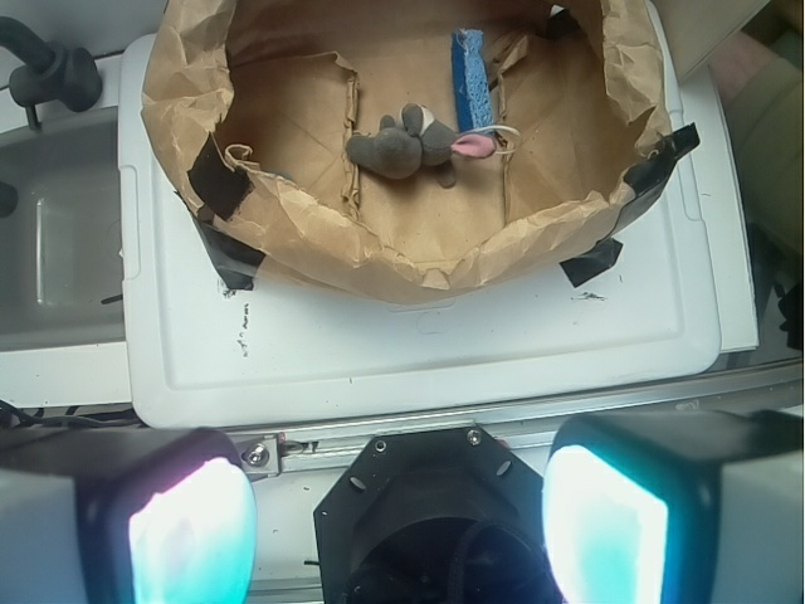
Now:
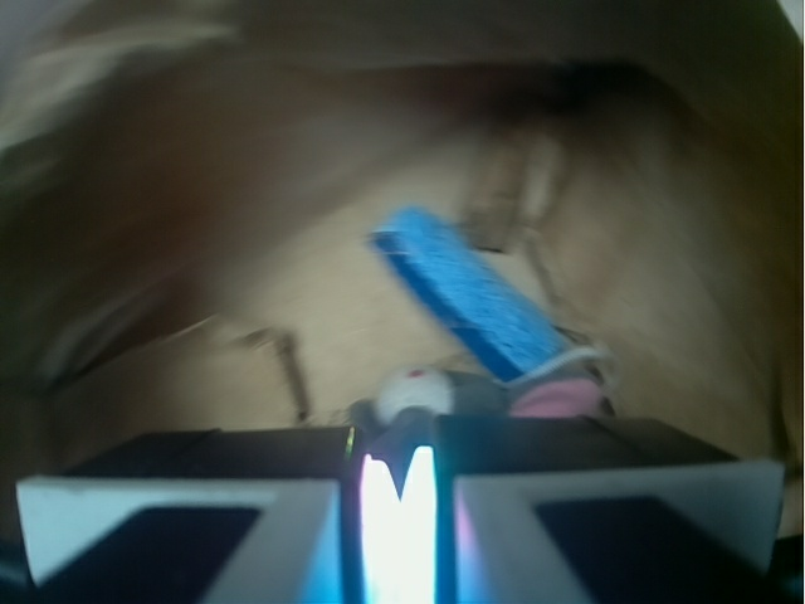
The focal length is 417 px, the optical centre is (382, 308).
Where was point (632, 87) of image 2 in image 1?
[576, 33]
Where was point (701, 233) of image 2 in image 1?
[582, 118]
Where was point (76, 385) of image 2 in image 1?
[237, 66]
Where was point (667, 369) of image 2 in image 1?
[538, 174]
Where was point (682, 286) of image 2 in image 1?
[563, 140]
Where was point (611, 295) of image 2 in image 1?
[527, 130]
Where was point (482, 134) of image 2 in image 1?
[499, 30]
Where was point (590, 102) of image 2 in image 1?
[556, 35]
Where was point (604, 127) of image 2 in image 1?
[558, 50]
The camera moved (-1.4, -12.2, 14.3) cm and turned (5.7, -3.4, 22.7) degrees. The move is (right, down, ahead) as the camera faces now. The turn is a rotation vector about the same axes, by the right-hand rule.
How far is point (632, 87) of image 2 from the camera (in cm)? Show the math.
In image 1: (576, 33)
Lens distortion: too large to triangulate
Depth by eye: about 13.1 cm
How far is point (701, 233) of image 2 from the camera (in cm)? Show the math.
In image 1: (582, 118)
Lens distortion: too large to triangulate
Depth by eye: about 13.8 cm
